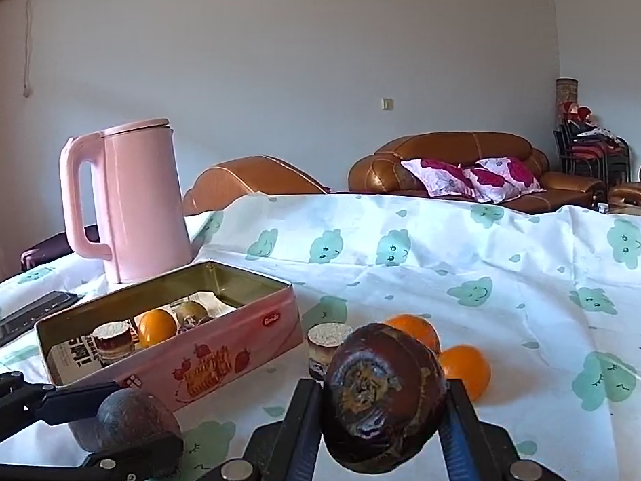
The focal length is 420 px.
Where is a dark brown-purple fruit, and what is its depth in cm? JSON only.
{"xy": [382, 407], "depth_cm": 10.1}
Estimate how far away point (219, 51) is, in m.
2.18
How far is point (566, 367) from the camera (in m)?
0.27
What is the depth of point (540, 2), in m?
3.66
